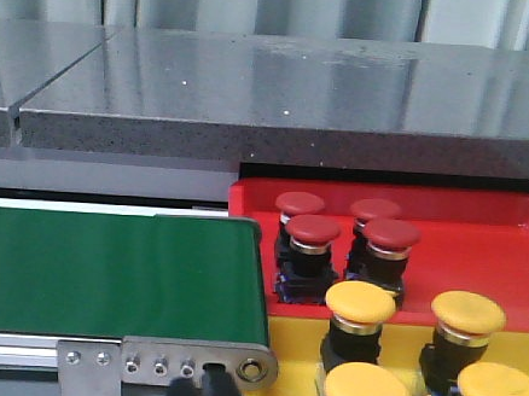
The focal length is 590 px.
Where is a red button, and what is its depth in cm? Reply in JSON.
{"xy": [310, 229], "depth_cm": 40.9}
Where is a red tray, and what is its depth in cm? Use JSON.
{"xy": [511, 248], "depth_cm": 56.4}
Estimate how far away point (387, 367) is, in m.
0.401
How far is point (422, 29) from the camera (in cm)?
114.1
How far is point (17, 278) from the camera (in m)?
0.352
